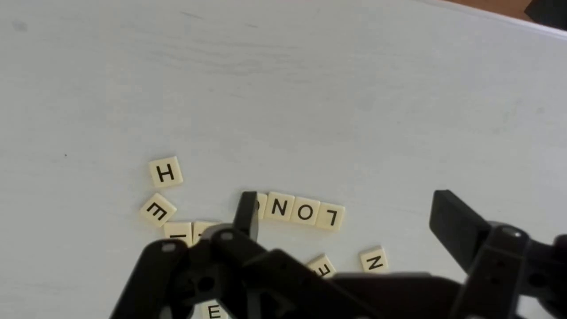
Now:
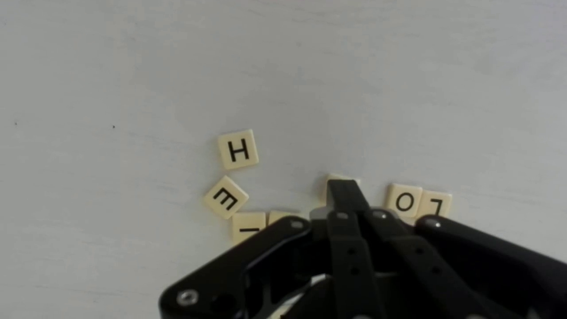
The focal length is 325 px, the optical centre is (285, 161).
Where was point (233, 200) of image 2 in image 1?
[163, 212]
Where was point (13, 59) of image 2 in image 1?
out of view
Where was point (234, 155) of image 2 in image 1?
[161, 177]
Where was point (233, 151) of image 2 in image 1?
[161, 174]
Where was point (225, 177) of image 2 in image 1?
[156, 194]
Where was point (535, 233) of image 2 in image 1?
[421, 237]
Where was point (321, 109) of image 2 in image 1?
[233, 139]
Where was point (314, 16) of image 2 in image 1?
[222, 67]
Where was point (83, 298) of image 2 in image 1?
[43, 293]
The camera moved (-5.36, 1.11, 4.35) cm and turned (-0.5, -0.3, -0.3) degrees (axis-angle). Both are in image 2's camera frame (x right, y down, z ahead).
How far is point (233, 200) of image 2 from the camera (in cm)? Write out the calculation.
In image 1: (163, 212)
Lens distortion: small
Corrected for the turn = (163, 212) rotated by (0.5, 0.3, 0.3) degrees = (165, 208)
Disparity in x = 165 − 233 = -68 px
Pixels from centre = 165 − 285 = -120 px
Depth = (focal length × move right − pixels from centre × move ahead) ÷ disparity = (325 × (-5.36) − (-120) × 4.35) ÷ (-68) = (-1742 − (-522)) ÷ (-68) = -1220 ÷ (-68) = 17.9 cm
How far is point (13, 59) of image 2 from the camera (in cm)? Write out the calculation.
In image 1: out of view, so can't triangulate
Estimated depth ≈ 15.5 cm
